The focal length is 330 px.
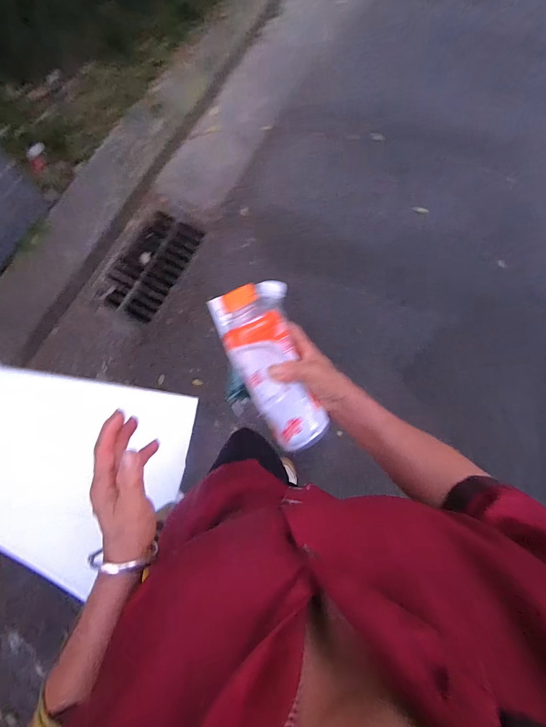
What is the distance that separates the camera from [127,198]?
133.1cm

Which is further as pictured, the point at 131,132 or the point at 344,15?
the point at 344,15

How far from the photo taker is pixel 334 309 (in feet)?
4.68

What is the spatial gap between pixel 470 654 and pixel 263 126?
1.78m

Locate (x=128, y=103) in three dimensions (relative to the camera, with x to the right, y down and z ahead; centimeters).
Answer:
(-58.7, -105.7, 132.3)

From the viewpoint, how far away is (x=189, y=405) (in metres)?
1.07

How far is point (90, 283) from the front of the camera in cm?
128.2

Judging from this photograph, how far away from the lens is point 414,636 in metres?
0.17

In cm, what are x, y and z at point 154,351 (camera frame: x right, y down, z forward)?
(-46.5, -4.6, 128.3)

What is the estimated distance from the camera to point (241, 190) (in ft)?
4.57

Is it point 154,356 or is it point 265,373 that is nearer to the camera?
point 265,373

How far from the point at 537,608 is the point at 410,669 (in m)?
0.09

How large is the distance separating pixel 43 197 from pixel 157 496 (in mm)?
1159

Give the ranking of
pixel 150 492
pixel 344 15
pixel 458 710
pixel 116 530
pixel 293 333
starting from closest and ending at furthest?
pixel 458 710 → pixel 116 530 → pixel 293 333 → pixel 150 492 → pixel 344 15

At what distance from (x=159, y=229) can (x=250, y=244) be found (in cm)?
39.1

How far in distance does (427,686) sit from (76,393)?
1318 millimetres

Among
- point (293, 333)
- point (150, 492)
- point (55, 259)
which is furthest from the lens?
point (55, 259)

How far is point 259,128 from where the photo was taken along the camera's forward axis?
146.3cm

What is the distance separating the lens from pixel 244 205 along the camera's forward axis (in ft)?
4.51

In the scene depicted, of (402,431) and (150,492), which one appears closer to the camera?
(402,431)

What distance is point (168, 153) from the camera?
1383mm

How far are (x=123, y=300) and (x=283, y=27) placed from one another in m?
1.50

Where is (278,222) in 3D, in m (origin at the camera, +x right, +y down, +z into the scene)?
(0.022, -0.596, 1.377)
